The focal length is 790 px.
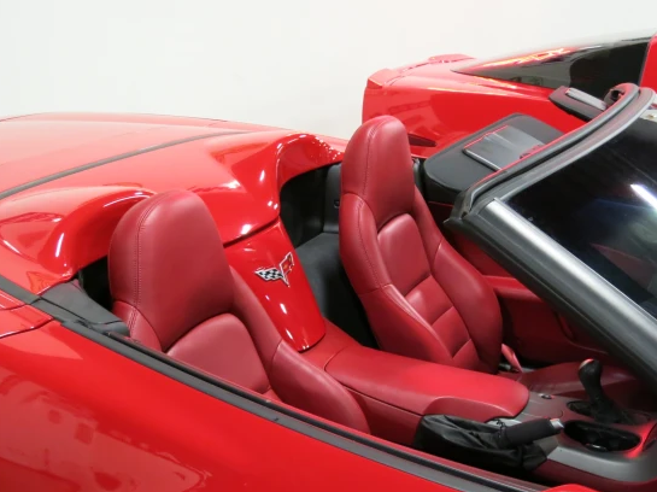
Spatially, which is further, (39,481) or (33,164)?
(33,164)

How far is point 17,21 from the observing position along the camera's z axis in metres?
3.72

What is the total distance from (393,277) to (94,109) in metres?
2.46

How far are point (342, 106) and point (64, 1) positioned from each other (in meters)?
2.08

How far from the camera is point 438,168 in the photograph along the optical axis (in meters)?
2.64

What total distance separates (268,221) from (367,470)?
1.10 meters

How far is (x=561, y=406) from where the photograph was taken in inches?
67.2

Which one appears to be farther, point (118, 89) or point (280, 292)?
point (118, 89)

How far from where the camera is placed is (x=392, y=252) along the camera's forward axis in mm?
2273

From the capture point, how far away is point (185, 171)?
192 cm

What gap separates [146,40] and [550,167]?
132 inches

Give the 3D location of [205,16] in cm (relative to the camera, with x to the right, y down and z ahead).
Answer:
(-68, -126, 440)

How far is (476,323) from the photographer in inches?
95.4

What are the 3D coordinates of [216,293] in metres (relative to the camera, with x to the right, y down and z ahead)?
(-0.23, 0.10, 1.66)

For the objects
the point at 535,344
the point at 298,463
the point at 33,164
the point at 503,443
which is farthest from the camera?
the point at 535,344

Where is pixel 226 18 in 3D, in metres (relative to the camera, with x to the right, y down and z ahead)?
(-0.58, -1.28, 4.50)

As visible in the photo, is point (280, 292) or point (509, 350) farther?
point (509, 350)

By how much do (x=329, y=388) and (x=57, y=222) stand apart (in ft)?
2.19

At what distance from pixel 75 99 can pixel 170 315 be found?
2.81m

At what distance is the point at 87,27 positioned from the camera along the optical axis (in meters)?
3.95

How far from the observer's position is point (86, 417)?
1114 millimetres

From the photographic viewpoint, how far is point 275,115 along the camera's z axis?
16.2ft

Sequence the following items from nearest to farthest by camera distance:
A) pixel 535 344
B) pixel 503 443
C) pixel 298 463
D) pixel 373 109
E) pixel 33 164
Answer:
pixel 298 463 → pixel 503 443 → pixel 33 164 → pixel 535 344 → pixel 373 109
